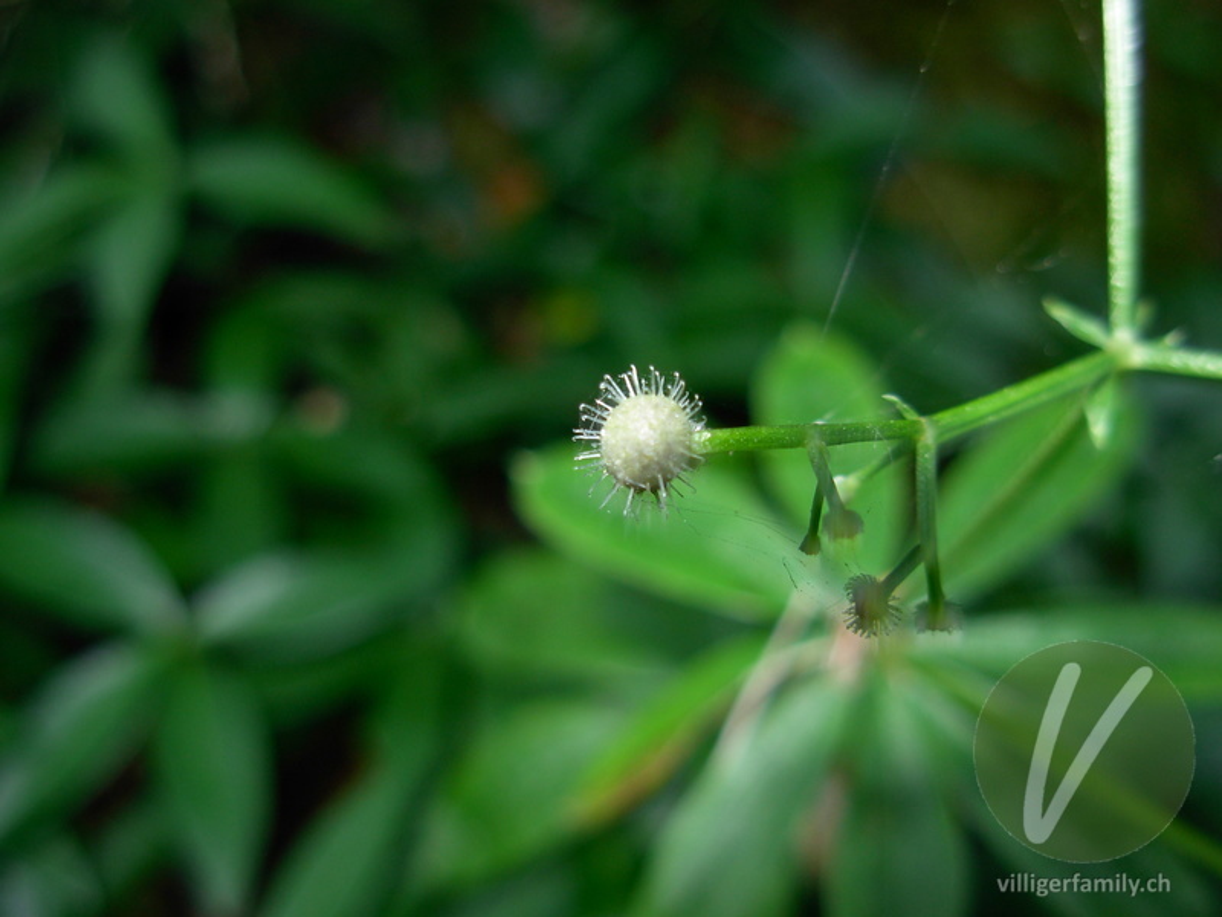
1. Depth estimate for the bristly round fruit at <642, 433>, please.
0.034 meters
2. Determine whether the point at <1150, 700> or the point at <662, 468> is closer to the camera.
The point at <662, 468>
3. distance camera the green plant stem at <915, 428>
0.037 meters
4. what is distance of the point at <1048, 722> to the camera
0.053 meters
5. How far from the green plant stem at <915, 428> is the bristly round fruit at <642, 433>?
0.008 meters
